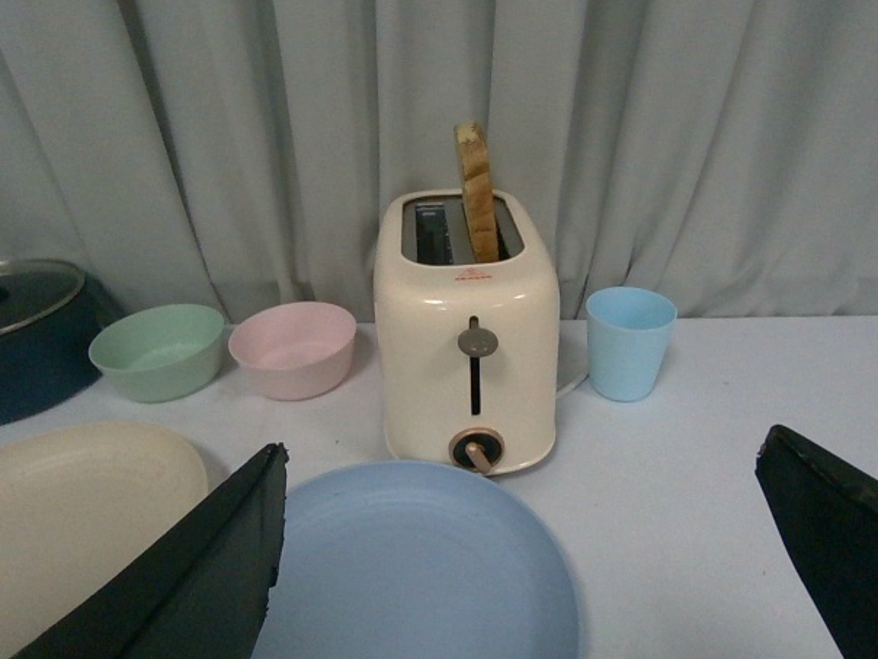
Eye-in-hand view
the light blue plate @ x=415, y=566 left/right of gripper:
Left.
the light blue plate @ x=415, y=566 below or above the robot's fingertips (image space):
Below.
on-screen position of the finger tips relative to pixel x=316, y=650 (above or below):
Above.
